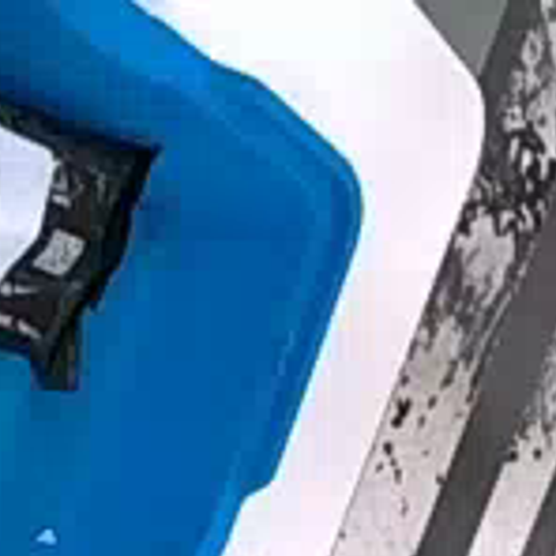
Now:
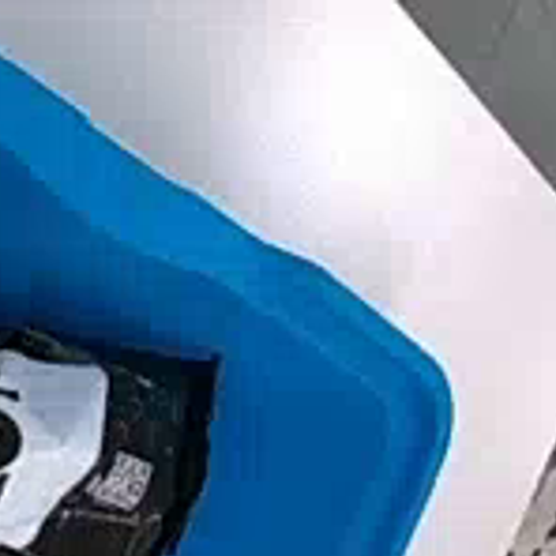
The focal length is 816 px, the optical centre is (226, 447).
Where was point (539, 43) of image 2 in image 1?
out of view
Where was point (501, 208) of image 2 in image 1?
[390, 45]
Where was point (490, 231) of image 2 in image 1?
[382, 66]
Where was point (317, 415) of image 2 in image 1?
[256, 215]
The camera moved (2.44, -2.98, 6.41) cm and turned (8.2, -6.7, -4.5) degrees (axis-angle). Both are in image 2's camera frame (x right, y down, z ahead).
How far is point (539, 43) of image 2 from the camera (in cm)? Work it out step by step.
In image 1: out of view, so can't triangulate
Estimated depth ~ 140.1 cm
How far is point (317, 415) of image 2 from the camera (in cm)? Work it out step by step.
In image 1: (256, 215)
Lens distortion: small
Without the rotation = (256, 215) rotated by (-8.2, 6.7, 4.5) degrees = (364, 342)
Shift in y = 342 - 415 = -73 px
Pixels from centre = 342 - 447 = -105 px
Depth = (focal length * move down - pixels from centre * move ahead) / shift = (816 * (-2.98) - (-105) * 6.41) / (-73) = (-2431.68 - (-673.05)) / (-73) = -1758.63 / (-73) = 24.1 cm
